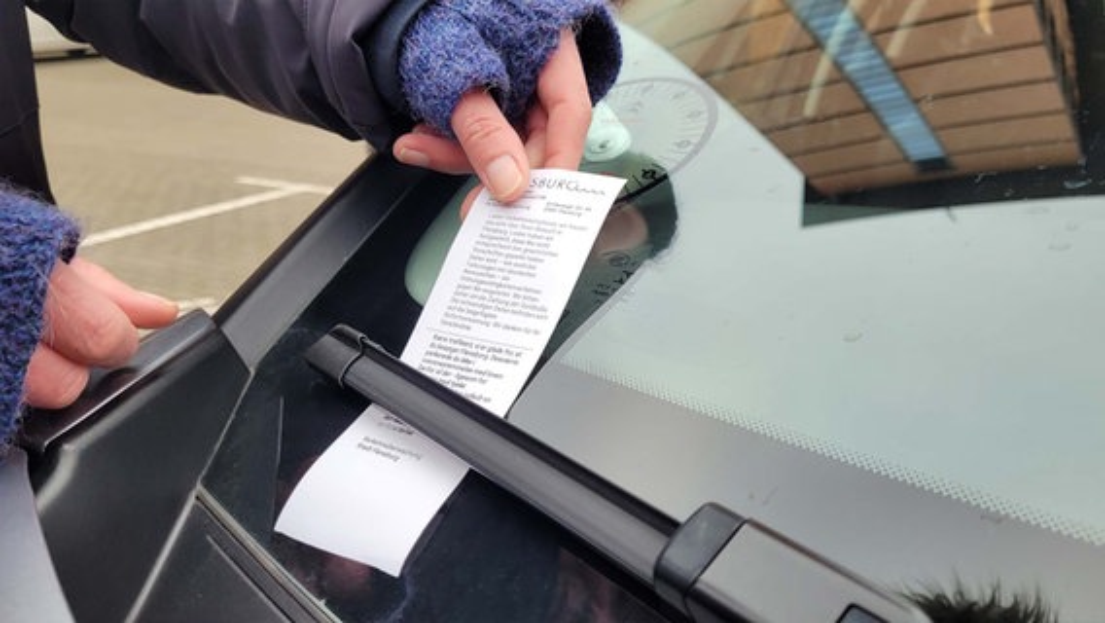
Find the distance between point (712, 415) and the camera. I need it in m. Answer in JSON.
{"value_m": 0.53}

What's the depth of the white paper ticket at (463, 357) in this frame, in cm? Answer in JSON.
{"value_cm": 57}

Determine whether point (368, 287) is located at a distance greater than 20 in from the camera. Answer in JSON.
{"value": true}

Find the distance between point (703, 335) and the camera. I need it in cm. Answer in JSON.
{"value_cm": 56}

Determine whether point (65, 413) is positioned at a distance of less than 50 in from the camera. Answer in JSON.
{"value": true}

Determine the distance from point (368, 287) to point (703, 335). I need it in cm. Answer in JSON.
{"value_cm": 17}

